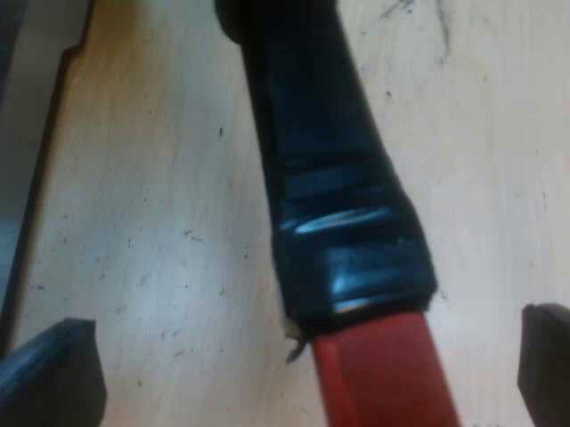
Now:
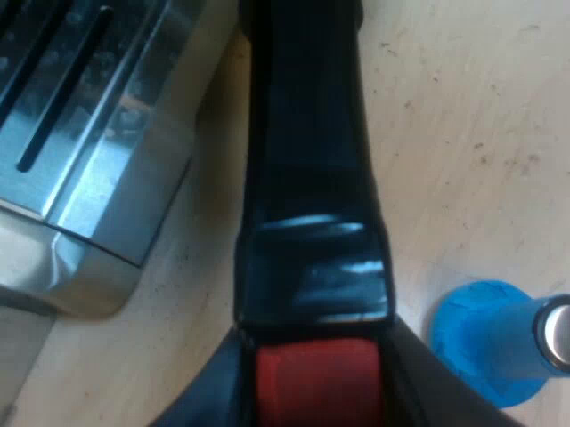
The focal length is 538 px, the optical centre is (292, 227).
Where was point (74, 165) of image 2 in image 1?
out of view
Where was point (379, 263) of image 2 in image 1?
moved
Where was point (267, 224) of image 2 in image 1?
moved
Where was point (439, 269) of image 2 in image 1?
out of view
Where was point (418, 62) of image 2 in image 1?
[223, 243]
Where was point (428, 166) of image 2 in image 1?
[254, 354]
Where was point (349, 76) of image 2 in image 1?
moved
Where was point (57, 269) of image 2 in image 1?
out of view
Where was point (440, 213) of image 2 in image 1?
[275, 403]
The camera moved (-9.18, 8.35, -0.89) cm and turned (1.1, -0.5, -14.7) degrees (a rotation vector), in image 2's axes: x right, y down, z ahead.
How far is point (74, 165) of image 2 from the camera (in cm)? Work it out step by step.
In image 1: out of view, so can't triangulate
Estimated depth ≈ 18.1 cm
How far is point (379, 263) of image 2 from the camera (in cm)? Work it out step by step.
In image 1: it moved, so can't triangulate
Estimated depth ≈ 9.1 cm
